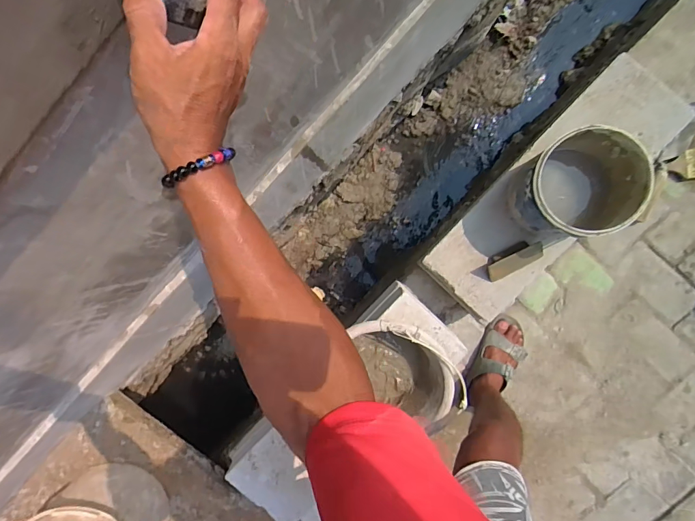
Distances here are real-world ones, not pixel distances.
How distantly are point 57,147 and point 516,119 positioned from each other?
1.231 m

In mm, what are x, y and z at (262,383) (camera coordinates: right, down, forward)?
(-66, 95, 316)

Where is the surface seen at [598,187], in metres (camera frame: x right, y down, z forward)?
(0.450, -0.130, 0.731)

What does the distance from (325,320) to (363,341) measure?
1.742 feet

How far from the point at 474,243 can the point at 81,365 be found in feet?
2.688

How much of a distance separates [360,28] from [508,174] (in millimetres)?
411

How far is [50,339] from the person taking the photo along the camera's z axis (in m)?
0.620

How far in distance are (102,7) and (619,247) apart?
1.054m

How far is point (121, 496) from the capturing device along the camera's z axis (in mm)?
916

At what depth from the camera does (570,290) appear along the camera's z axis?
0.967 m

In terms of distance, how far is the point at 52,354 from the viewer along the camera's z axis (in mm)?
664

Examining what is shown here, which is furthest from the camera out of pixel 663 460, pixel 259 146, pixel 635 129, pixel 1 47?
pixel 663 460

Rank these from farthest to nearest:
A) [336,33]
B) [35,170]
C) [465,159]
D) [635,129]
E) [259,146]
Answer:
[465,159]
[635,129]
[259,146]
[336,33]
[35,170]

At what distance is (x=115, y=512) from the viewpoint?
2.868 ft

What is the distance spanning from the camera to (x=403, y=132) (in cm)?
129.5

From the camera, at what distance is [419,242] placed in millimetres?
1294

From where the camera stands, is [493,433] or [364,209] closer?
[493,433]

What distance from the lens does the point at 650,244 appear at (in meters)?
0.946

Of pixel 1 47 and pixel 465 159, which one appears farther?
pixel 465 159

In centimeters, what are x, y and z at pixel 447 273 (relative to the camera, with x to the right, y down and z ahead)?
(20.9, 2.6, 85.3)

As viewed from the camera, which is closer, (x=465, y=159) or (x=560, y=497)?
(x=560, y=497)

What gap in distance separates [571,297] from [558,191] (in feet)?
1.126

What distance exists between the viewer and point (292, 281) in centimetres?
31.2
